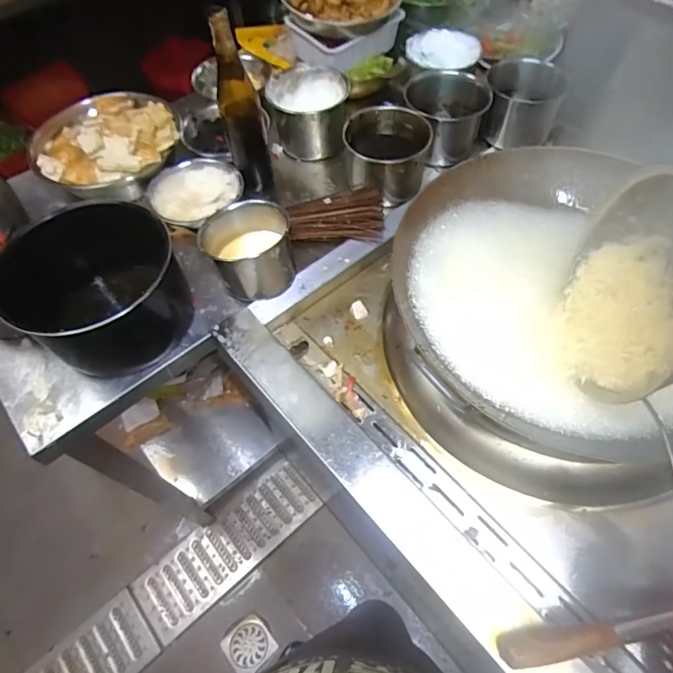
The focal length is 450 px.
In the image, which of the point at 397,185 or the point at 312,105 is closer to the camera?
the point at 397,185

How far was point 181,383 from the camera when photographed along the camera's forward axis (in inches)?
49.92

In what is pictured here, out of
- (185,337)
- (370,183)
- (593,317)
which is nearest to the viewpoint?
(593,317)

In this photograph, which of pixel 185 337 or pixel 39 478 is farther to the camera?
pixel 39 478

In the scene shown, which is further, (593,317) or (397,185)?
(397,185)

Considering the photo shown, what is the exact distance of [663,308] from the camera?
516 millimetres

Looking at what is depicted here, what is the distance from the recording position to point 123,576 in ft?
3.970

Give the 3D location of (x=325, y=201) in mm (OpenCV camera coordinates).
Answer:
(-18, -223, 756)

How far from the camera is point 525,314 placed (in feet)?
1.997

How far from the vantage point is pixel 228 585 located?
1.184 m

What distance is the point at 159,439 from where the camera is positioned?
1237mm

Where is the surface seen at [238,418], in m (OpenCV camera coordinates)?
(-0.277, 0.232, 1.267)

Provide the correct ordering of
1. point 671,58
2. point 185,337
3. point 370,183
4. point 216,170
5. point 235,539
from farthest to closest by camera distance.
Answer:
point 235,539 > point 671,58 > point 216,170 > point 370,183 > point 185,337

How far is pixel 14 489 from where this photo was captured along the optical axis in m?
1.345

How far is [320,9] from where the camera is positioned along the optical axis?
88.6cm

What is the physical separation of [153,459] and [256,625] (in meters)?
0.499

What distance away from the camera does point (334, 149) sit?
882 mm

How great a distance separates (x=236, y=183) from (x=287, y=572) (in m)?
0.989

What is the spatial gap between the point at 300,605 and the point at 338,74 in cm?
122.9

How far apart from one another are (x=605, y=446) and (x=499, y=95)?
655 mm

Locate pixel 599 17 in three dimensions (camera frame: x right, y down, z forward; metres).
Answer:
(0.425, -0.514, 0.731)

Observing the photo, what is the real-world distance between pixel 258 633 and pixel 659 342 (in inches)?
43.84

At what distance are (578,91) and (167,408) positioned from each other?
119.3 cm
